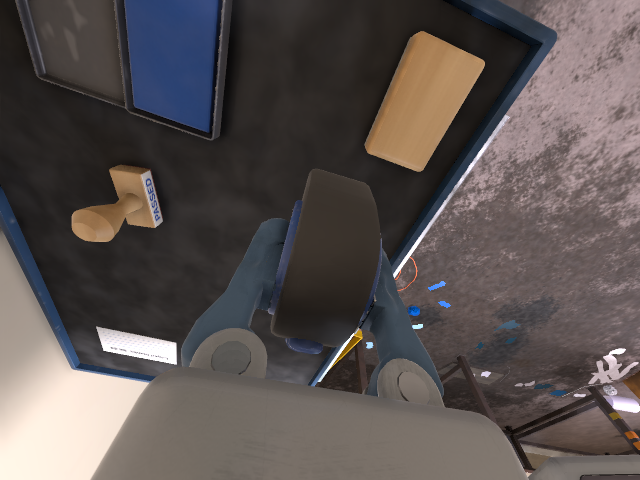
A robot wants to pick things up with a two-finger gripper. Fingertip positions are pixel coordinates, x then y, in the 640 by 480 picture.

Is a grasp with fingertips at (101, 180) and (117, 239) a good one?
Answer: Yes

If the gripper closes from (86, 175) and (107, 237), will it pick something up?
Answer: Yes

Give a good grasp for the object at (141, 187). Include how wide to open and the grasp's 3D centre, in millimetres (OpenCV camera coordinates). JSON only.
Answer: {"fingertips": [[66, 193], [154, 232]], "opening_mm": 74, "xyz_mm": [-189, -24, 216]}

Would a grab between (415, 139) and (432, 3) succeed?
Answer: No

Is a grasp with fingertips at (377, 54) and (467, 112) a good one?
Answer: Yes

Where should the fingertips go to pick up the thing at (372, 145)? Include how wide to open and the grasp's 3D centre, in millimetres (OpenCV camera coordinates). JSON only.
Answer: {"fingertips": [[371, 91], [453, 125]], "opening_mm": 78, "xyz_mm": [79, -110, 200]}

